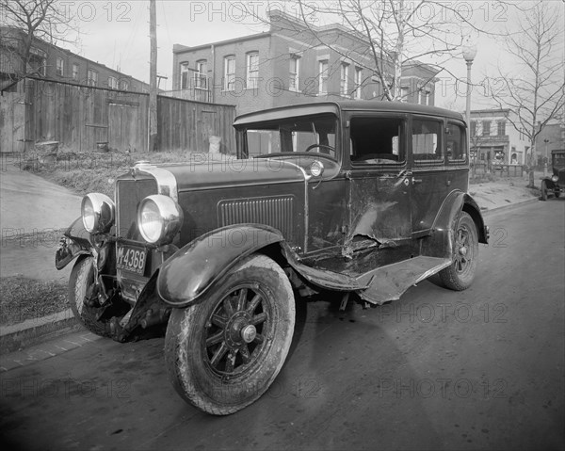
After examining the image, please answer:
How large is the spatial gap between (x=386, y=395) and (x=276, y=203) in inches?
60.9

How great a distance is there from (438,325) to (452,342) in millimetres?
403

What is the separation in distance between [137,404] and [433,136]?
12.5 feet

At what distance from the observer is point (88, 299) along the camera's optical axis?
355cm

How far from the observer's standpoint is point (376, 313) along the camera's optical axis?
182 inches

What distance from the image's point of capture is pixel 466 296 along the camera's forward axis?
5215mm

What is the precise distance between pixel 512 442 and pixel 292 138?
2.99 metres

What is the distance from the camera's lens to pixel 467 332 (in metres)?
4.09

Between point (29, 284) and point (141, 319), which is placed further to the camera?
point (29, 284)

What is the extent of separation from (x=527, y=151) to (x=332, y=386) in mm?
55481

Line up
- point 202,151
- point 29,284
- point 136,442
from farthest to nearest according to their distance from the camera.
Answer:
point 202,151, point 29,284, point 136,442

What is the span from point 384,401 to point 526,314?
7.60 ft

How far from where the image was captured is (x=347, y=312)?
4.63m

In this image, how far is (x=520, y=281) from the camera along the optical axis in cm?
574

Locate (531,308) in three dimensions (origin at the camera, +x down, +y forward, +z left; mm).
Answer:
(820, 4695, -2463)

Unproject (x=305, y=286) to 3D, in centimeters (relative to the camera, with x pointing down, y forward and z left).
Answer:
(49, 378, -18)

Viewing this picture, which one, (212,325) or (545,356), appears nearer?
(212,325)

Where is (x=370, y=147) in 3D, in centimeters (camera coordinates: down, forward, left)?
(-74, 451, -84)

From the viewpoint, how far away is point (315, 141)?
4.22 metres

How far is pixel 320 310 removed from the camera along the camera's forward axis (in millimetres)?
4703

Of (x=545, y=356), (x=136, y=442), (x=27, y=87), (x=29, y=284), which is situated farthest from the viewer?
(x=27, y=87)

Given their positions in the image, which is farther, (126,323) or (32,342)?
(32,342)

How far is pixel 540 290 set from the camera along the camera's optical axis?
5.32 meters
